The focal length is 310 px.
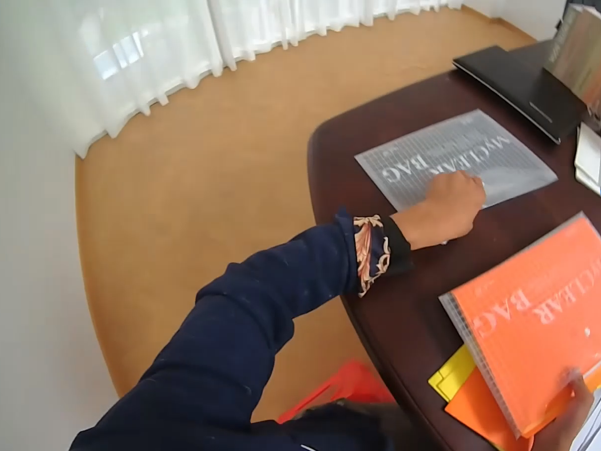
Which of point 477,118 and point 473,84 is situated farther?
point 473,84

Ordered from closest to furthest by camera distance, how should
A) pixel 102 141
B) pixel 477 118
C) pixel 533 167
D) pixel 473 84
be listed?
pixel 533 167, pixel 477 118, pixel 473 84, pixel 102 141

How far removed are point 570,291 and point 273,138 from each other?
5.424 ft

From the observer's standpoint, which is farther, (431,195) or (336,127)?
(336,127)

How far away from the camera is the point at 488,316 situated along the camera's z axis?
320 millimetres

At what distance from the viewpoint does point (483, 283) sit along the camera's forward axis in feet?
1.141

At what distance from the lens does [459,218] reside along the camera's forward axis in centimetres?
36.4

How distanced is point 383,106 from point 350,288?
0.421 m

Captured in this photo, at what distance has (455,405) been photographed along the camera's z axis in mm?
311

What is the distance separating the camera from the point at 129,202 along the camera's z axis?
142.4 cm

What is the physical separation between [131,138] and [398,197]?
1987 mm

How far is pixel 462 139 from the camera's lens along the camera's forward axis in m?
0.507

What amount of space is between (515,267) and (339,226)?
0.255 meters

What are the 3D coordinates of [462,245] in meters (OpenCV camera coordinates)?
(0.240, 0.033, 0.411)

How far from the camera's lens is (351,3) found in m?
2.069

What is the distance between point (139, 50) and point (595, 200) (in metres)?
2.516

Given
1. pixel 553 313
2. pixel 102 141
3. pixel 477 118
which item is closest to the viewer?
pixel 553 313

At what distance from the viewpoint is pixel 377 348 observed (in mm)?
377

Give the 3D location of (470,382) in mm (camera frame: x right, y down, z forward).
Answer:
(214, 213, 319)

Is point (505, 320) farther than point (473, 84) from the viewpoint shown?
No

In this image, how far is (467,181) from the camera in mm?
369

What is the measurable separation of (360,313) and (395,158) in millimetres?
272

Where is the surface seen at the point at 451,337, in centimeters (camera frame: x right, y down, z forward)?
(19.8, 15.5, 35.7)
